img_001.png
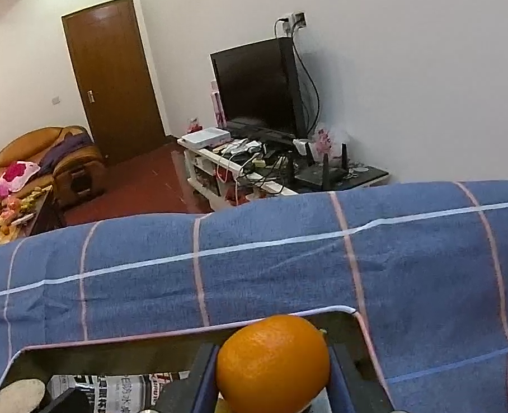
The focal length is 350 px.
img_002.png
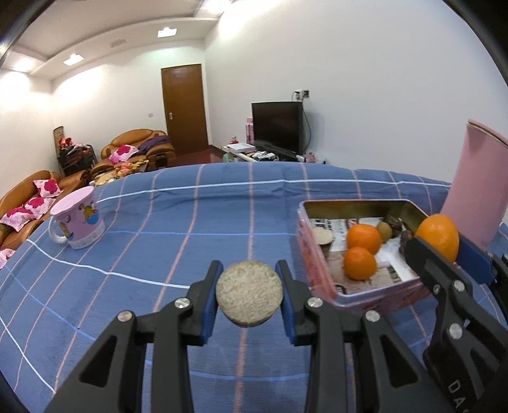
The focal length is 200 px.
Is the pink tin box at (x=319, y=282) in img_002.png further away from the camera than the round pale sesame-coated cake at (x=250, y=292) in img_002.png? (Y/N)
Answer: Y
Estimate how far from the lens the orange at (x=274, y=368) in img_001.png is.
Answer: about 9.3 centimetres
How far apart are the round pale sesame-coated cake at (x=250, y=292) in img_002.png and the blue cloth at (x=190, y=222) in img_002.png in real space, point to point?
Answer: about 22.1 centimetres
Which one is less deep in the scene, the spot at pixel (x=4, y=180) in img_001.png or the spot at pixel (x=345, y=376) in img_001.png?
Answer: the spot at pixel (x=345, y=376) in img_001.png
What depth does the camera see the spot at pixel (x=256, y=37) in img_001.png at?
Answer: about 173.9 centimetres
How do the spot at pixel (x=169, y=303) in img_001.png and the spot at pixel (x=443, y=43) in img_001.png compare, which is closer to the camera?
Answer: the spot at pixel (x=169, y=303) in img_001.png
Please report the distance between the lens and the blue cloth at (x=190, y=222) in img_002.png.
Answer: about 28.9 centimetres
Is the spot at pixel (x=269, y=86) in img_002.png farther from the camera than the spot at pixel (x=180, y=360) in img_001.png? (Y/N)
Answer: Y
